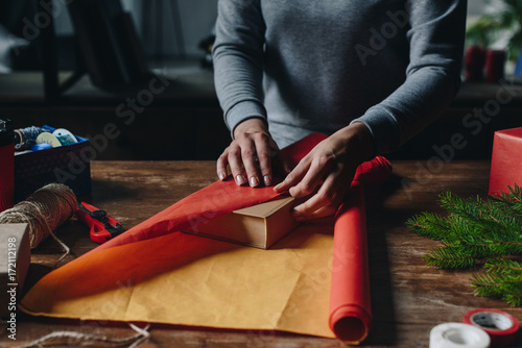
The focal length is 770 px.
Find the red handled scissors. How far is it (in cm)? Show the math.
Position in the image: (98, 222)
Endpoints: (78, 206), (115, 235)
Size in pixels = sqrt((115 - 78)^2 + (235 - 206)^2) = 47 px
True size ≈ 8.5 cm
Distance = focal length * true size / size in pixels = 770 * 8.5 / 47 = 139.3 cm
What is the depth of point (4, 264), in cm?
113.7
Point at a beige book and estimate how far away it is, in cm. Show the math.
Position in the image: (252, 224)
Endpoints: (185, 231), (292, 217)
Size in pixels = sqrt((292 - 185)^2 + (231 - 217)^2) = 108 px
True size ≈ 18.8 cm
Distance = focal length * true size / size in pixels = 770 * 18.8 / 108 = 134.0 cm
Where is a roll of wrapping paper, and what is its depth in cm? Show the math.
Position in the image: (354, 259)
Endpoints: (346, 341), (364, 164)
Size in pixels = sqrt((364 - 346)^2 + (341 - 164)^2) = 178 px
True size ≈ 27.4 cm
Distance = focal length * true size / size in pixels = 770 * 27.4 / 178 = 118.5 cm
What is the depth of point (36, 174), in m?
1.500
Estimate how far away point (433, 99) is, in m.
1.705
